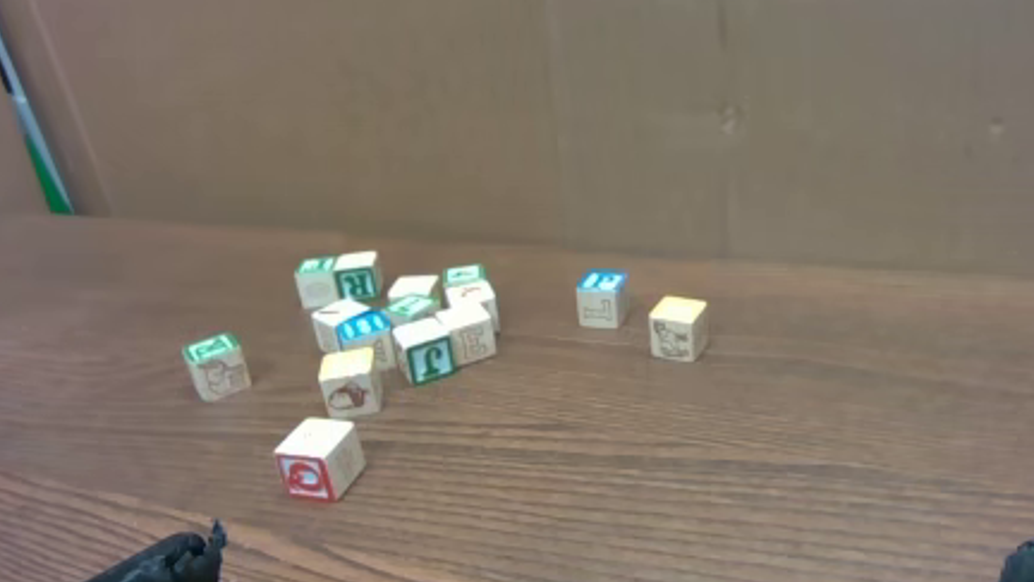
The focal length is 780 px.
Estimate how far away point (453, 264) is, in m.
0.688
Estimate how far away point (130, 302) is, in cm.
65.6
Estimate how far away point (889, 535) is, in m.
0.350
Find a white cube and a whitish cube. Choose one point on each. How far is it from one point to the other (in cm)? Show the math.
White cube: pixel (678, 317), depth ≈ 49.2 cm
Whitish cube: pixel (350, 372), depth ≈ 46.0 cm
Difference across the image ≈ 19.9 cm
Depth difference = 49.2 − 46.0 = 3.2 cm
Straight-line distance = √(difference across the image² + depth difference²) = √(19.9² + 3.2²) = 20.2 cm
